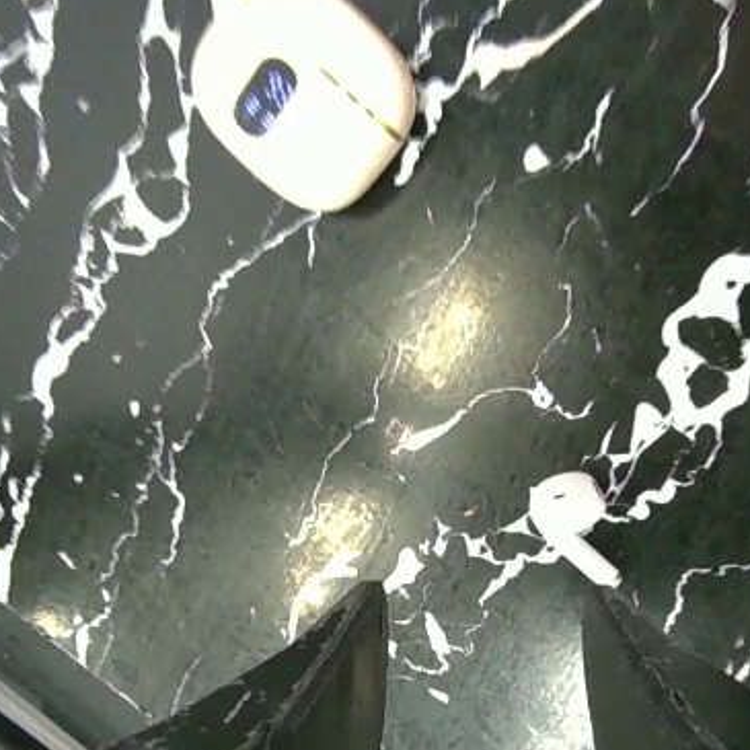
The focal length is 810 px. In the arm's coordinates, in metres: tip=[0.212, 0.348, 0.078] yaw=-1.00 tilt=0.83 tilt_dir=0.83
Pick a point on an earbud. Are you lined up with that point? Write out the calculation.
Earbud: pixel (566, 502)
Spot straight below the gripper: (548, 552)
Gap right in the picture ~ 0.007 m
Gap up in the picture ~ 0.013 m
Picture right, in the arm's axes = (cos(yaw), sin(yaw)) = (cos(-1.00), sin(-1.00)) = (0.540, -0.841)
Picture up, in the arm's axes = (-sin(yaw), cos(yaw)) = (0.841, 0.540)
Move = gap right * picture right + gap up * picture up = 0.007 * (0.540, -0.841) + 0.013 * (0.841, 0.540) = (0.015, 0.001) m
New position = tip + move = (0.212, 0.348) + (0.015, 0.001) = (0.227, 0.349) m
Length of the move = sqrt(0.015**2 + 0.001**2) = 0.015 m
Lined up (within 0.02 m)? 0.015 < 0.02, so yes
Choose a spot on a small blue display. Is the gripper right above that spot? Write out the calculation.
Small blue display: pixel (272, 85)
Spot straight below the gripper: (548, 552)
Gap right in the picture ~ -0.059 m
Gap up in the picture ~ 0.112 m
Picture right, in the arm's axes = (cos(yaw), sin(yaw)) = (cos(-1.00), sin(-1.00)) = (0.540, -0.841)
Picture up, in the arm's axes = (-sin(yaw), cos(yaw)) = (0.841, 0.540)
Move = gap right * picture right + gap up * picture up = -0.059 * (0.540, -0.841) + 0.112 * (0.841, 0.540) = (0.062, 0.110) m
New position = tip + move = (0.212, 0.348) + (0.062, 0.110) = (0.274, 0.458) m
Length of the move = sqrt(0.062**2 + 0.110**2) = 0.126 m
Lined up (within 0.02 m)? 0.126 >= 0.02, so no
